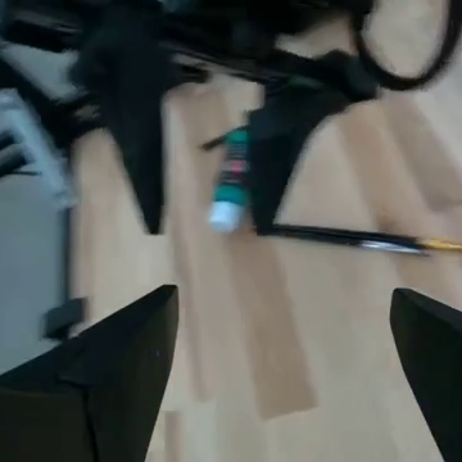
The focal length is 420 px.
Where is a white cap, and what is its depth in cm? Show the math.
Location: (225, 211)
Opposite edges: (209, 212), (238, 221)
Size in the image = √((238 - 209)² + (221 - 212)²) = 30 px
Physical size ≈ 2.9 cm
Distance = focal length · physical size / size in the image = 420 · 2.9 / 30 = 40.6 cm
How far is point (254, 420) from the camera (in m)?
0.326
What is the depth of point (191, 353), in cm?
37.1
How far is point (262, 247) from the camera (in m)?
0.386
